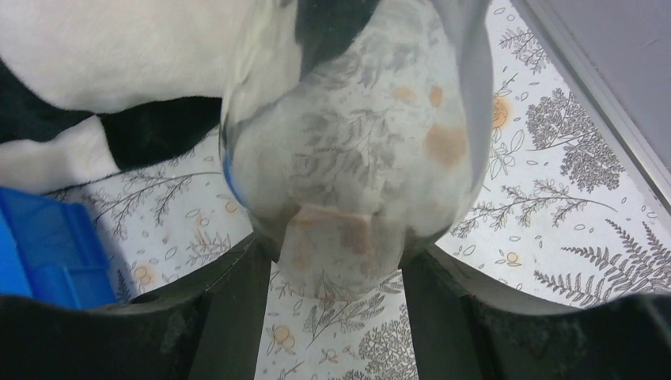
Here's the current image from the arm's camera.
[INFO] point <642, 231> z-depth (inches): 10.1
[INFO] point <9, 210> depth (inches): 7.1
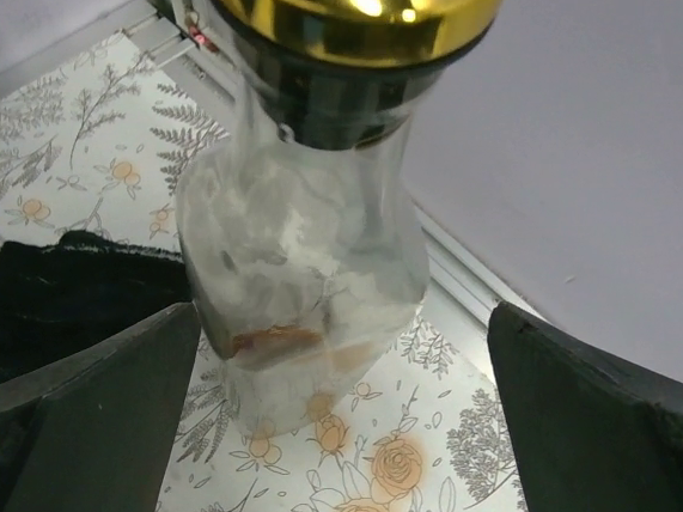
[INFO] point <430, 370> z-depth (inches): 11.8
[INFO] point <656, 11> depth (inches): 7.2
